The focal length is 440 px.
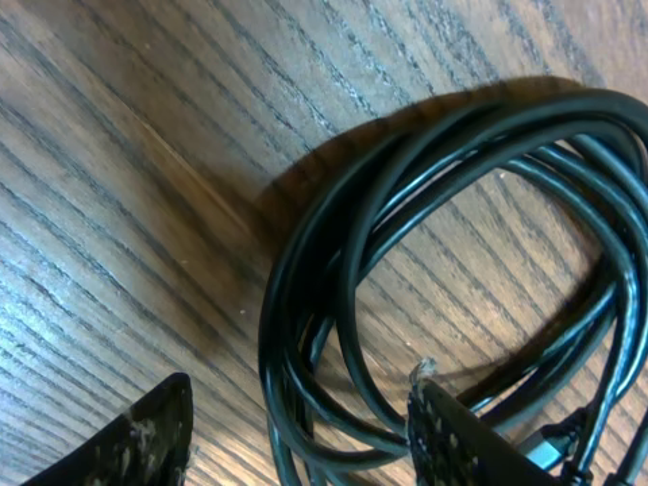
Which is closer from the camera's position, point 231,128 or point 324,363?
point 231,128

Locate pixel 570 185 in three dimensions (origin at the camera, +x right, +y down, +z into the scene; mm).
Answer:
(60, -14, 109)

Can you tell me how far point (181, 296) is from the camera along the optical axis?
97 millimetres

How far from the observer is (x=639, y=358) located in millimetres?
127

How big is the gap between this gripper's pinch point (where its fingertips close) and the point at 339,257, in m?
0.032

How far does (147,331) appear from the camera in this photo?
9.8 centimetres

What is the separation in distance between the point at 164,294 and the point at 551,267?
105 millimetres

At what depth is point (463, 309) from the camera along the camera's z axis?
0.124m

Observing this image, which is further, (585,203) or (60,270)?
(585,203)

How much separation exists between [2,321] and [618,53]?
5.88 inches

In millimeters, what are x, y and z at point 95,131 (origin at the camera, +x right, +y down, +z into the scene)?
(-42, -20, 78)

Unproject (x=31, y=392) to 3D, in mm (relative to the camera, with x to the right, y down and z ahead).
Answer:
(-66, 34, 95)

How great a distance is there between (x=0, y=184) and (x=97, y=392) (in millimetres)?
52

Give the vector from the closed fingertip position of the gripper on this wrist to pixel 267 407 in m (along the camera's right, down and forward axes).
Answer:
(-0.009, 0.006, 0.011)

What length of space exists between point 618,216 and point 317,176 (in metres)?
0.079

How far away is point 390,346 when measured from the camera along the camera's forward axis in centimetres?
12.2

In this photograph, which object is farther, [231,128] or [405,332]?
[405,332]

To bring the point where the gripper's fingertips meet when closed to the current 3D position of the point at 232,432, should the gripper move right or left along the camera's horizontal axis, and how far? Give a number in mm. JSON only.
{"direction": "left", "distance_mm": 20}

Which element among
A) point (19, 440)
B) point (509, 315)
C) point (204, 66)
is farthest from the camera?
point (509, 315)

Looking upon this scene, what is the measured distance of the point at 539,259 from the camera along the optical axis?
4.91 inches

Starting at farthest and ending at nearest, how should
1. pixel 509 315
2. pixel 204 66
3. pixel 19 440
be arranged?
1. pixel 509 315
2. pixel 19 440
3. pixel 204 66

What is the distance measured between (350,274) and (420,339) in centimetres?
4.1

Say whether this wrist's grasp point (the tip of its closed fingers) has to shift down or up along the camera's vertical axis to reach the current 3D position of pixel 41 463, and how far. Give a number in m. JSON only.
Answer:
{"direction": "down", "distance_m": 0.020}

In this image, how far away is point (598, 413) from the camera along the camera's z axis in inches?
5.16

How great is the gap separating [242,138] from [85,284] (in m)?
0.044

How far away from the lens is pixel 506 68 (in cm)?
9.8

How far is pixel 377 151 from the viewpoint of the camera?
0.302ft
